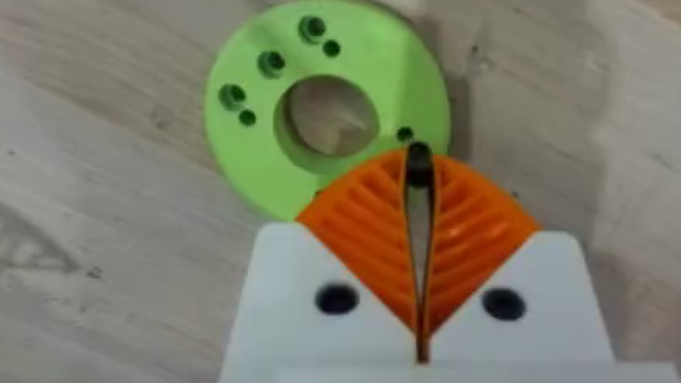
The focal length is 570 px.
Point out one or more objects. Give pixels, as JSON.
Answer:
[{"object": "lime green ring", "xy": [328, 122]}, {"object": "thin dark screw", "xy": [418, 173]}]

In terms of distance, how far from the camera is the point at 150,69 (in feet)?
0.74

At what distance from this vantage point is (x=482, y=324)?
111 mm

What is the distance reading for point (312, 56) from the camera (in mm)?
193

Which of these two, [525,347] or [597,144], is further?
[597,144]

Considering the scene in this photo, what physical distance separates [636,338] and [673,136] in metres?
0.10

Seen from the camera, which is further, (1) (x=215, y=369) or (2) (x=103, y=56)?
(1) (x=215, y=369)

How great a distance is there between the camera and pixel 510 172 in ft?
0.73

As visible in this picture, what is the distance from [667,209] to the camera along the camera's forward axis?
0.729 feet

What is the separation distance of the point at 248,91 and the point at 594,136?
0.433 ft

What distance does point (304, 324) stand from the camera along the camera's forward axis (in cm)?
11.5

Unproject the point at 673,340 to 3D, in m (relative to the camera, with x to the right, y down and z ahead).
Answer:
(0.151, 0.068, 0.249)

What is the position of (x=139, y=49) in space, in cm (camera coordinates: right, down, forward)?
(-7.5, -5.4, 22.1)

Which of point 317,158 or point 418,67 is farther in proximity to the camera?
point 317,158

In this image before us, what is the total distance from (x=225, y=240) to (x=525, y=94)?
0.459 feet

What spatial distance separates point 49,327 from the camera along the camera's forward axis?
0.938ft

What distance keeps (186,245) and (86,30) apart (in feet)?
0.31

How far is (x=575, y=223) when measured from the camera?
0.754 ft
